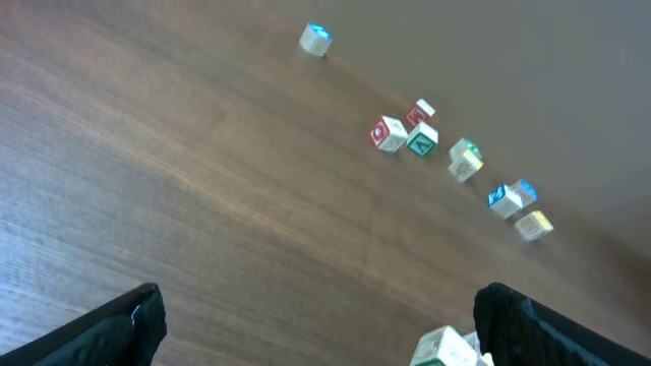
Q: Of the point at (x=467, y=227) and the point at (x=285, y=234), which lies nearer to the camera?
A: The point at (x=285, y=234)
Q: Say the depth of the point at (x=619, y=134). Round it.
A: Roughly 53 cm
Q: Camera distance of the point at (x=101, y=328)? Round it.
A: Roughly 7 cm
Q: Order the point at (x=482, y=138) and the point at (x=314, y=31) by distance to the camera: which is closest?
A: The point at (x=314, y=31)
Q: Looking at this photo, what's the depth of the point at (x=324, y=150)? Round it.
A: Roughly 35 cm
